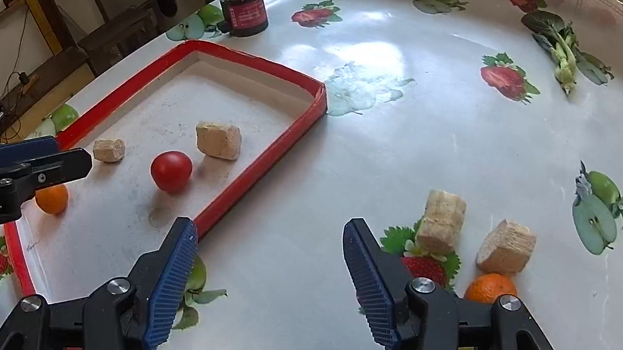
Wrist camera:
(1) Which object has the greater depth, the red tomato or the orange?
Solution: The red tomato
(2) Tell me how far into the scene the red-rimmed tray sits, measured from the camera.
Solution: About 23.4 cm
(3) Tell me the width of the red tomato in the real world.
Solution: About 3.4 cm
